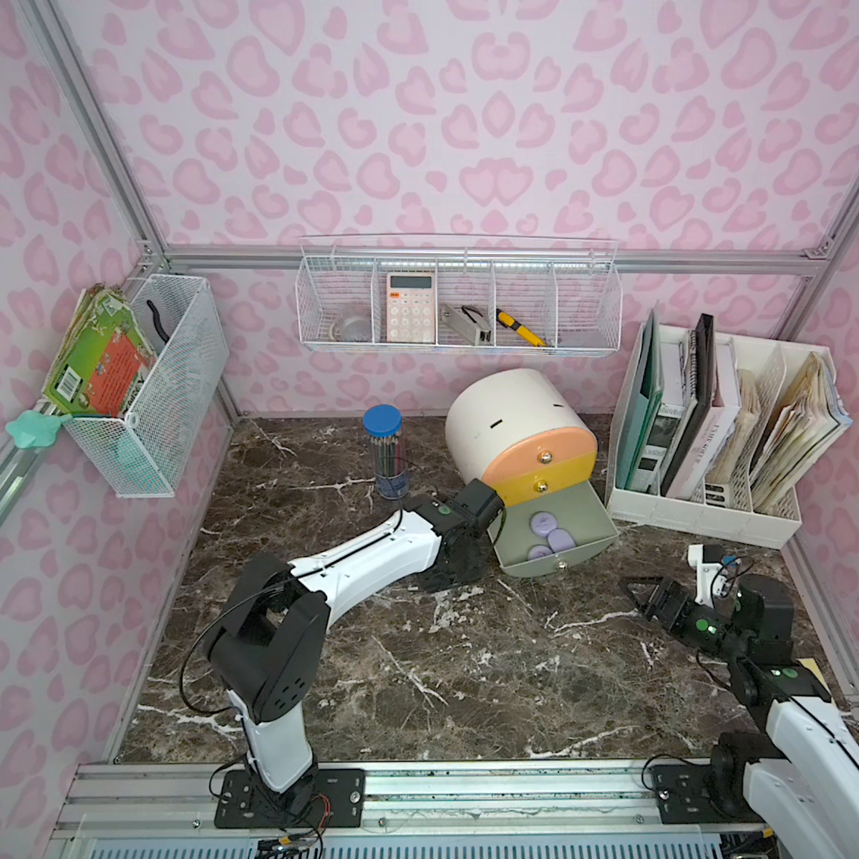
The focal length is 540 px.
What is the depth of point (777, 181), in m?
0.889
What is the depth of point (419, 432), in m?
1.204
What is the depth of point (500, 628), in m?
0.906
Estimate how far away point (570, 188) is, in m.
0.900
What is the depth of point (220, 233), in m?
0.950
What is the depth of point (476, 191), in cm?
90.6
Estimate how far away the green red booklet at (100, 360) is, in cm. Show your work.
Real size ≈ 17.5 cm
Edges: (73, 415), (128, 304)
Size in pixels = sqrt((128 - 73)^2 + (415 - 304)^2) = 124 px
Depth = focal length * real size / size in pixels = 540 * 17.5 / 124 = 76.2 cm
